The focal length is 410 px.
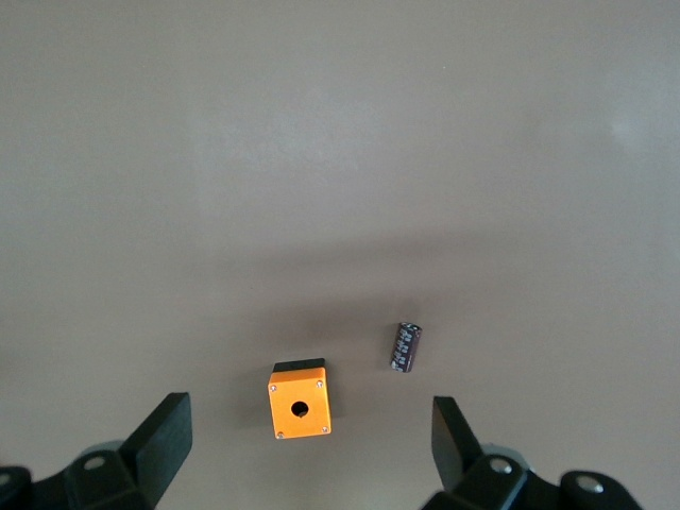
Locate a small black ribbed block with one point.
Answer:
[407, 347]

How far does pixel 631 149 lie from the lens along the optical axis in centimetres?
54.0

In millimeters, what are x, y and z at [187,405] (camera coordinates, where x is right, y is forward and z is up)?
(-60, 158, -57)

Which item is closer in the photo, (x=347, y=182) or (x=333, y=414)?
(x=347, y=182)

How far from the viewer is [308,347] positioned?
571 millimetres

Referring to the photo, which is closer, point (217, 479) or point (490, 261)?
point (490, 261)

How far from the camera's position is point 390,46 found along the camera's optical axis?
1.664 feet

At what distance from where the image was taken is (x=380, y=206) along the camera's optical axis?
0.541 metres

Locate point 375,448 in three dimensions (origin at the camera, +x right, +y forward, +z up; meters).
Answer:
(0.048, 0.601, -0.282)

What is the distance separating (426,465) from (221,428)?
0.307 metres

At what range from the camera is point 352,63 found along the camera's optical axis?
0.509 metres

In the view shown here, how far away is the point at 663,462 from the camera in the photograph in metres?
0.621

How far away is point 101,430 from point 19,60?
497mm

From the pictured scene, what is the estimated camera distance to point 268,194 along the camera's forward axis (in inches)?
20.99

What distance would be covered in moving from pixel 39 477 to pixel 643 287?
90.3 cm

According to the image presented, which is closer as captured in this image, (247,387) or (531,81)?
(531,81)

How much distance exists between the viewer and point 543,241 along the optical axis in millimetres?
557

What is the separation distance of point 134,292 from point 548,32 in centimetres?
63.2
